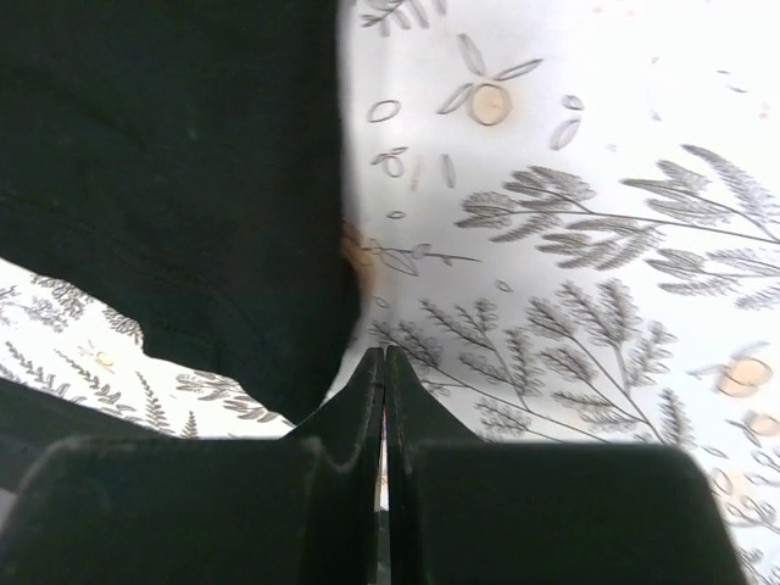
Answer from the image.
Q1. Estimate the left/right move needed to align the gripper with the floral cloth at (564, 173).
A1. right 4.3 cm

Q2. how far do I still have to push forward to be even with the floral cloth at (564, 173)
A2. roughly 1.5 cm

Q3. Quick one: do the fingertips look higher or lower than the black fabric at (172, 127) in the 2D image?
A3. lower

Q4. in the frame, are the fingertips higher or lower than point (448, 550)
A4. higher

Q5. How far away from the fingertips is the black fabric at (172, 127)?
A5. roughly 8.9 cm

